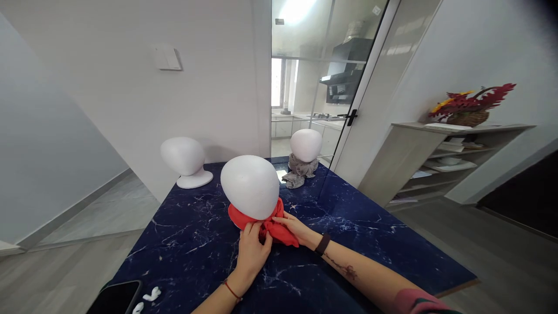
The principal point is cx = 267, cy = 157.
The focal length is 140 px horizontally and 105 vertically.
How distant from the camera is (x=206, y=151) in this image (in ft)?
2.517

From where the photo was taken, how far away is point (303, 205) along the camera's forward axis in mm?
516

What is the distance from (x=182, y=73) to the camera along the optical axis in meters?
0.553

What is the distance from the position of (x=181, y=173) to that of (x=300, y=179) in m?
0.530

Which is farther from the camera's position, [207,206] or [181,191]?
[181,191]

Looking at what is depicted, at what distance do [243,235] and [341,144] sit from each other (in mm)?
1356

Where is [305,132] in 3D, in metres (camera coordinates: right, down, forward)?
(0.187, -0.162, 0.669)

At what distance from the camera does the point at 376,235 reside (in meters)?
0.406

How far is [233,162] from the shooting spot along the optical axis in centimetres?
36.8

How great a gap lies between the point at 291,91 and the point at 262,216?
348.0 centimetres

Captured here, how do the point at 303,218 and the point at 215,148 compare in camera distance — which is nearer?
the point at 303,218

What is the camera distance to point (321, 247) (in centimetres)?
32.4

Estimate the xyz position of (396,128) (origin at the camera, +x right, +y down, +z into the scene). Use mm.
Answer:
(963, -293, 1014)

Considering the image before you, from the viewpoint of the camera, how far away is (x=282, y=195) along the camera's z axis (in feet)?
1.856

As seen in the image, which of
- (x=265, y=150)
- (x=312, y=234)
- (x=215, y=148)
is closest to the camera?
(x=312, y=234)

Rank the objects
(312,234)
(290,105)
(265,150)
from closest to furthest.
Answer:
(312,234) → (265,150) → (290,105)

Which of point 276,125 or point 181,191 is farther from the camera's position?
point 276,125

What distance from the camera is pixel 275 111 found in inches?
118.82

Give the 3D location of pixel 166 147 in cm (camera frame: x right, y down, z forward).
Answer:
(-39.7, -5.2, 52.7)

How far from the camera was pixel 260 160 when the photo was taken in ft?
1.235

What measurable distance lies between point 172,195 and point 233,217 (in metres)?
0.362

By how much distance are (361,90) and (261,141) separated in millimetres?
931

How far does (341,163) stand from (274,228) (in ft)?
4.359
